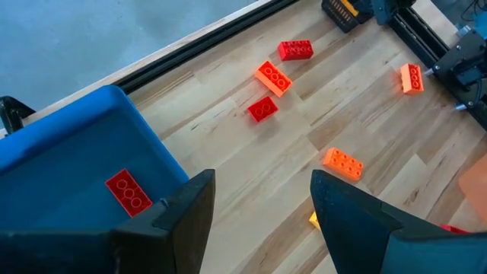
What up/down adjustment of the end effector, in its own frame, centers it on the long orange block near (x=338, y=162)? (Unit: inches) down by 5.1 inches
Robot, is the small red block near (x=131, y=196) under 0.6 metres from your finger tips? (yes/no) yes
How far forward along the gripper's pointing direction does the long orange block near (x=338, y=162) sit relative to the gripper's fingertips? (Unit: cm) 29.5 centimetres
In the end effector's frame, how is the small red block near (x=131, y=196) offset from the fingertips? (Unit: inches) left by 6.6 inches, down by 5.3 inches, forward by 7.6 inches
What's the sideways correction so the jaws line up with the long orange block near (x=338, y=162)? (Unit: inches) right by 6.0 inches
